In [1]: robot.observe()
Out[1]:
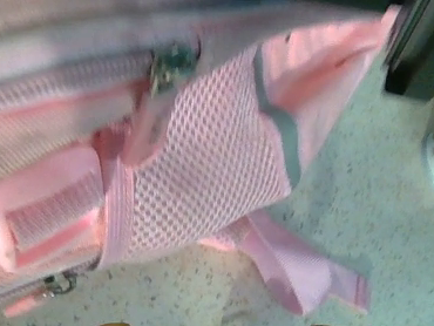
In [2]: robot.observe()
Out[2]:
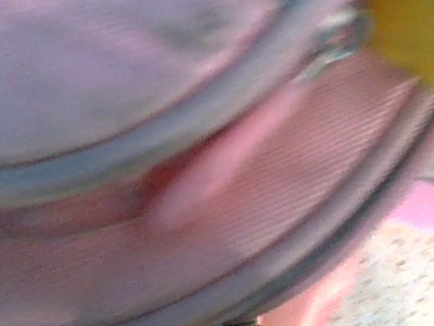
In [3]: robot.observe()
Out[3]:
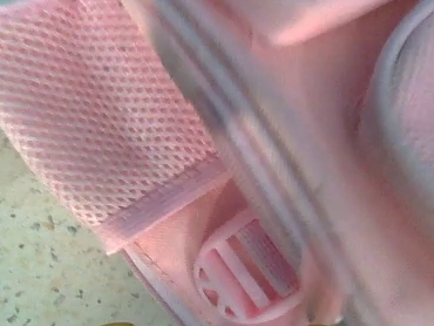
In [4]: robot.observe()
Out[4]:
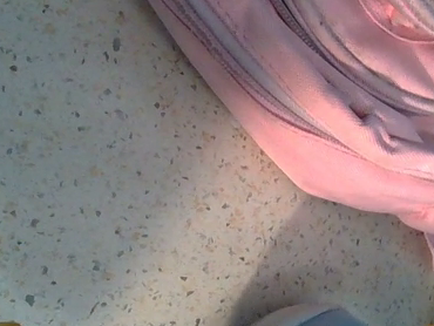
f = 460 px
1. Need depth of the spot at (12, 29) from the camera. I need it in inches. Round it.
7 inches
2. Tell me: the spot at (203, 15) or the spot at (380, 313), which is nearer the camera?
The spot at (203, 15)
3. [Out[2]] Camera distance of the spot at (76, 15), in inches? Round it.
3 inches
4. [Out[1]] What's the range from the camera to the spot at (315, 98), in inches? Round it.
8 inches
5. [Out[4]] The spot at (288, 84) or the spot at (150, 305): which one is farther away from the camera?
The spot at (150, 305)
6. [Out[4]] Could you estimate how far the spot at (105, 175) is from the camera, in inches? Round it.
7 inches
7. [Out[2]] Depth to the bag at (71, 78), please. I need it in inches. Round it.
3 inches
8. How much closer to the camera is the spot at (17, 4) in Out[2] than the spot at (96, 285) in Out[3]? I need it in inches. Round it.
4 inches
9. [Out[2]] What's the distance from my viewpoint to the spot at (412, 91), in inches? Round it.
3 inches
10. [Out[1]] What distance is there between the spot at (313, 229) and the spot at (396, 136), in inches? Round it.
6 inches
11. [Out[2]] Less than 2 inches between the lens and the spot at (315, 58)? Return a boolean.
False
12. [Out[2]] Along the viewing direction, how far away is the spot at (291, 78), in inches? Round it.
3 inches
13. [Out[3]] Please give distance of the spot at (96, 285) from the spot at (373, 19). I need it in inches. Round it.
6 inches
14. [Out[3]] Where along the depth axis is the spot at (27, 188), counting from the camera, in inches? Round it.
7 inches
